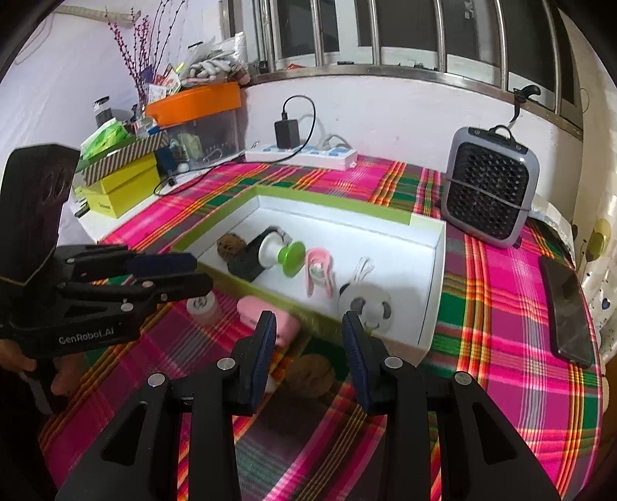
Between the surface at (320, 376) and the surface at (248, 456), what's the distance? approx. 7.2 centimeters
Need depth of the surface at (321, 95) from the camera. approx. 46.1 centimeters
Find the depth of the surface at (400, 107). approx. 39.7 centimeters
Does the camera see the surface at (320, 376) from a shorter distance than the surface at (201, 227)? yes
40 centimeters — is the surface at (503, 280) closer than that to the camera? yes
